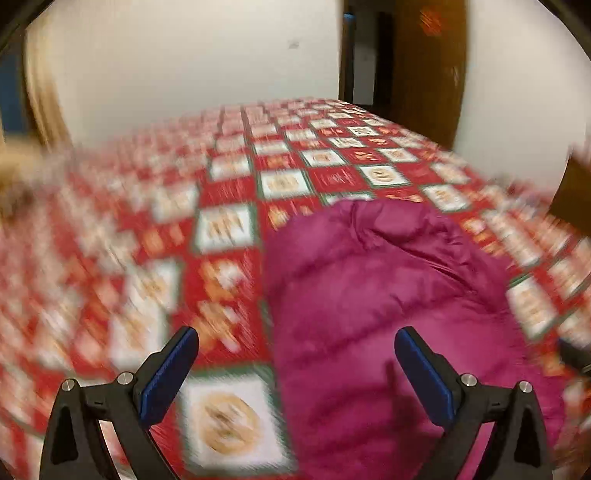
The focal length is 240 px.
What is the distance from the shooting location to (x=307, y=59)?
164.1cm

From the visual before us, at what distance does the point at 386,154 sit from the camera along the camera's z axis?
50.9 cm

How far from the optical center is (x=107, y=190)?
432 millimetres

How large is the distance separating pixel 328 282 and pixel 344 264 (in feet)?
0.07

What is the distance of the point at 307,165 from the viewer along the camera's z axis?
0.44 metres

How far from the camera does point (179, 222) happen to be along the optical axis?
32.0cm

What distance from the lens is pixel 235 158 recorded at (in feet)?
1.55

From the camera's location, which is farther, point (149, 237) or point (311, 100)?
point (311, 100)

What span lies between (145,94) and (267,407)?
207.7cm

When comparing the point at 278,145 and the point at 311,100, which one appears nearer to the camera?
the point at 278,145

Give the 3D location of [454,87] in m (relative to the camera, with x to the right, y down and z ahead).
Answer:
(1.425, -1.431, 1.476)

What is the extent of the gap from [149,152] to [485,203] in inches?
34.06

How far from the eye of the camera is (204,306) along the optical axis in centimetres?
21.8

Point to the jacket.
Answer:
(370, 294)

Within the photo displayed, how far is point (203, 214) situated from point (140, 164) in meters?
0.37

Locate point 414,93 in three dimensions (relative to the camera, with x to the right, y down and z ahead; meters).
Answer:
(1.270, -1.616, 1.994)

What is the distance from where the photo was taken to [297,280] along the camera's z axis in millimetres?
202

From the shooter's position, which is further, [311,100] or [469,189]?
[311,100]
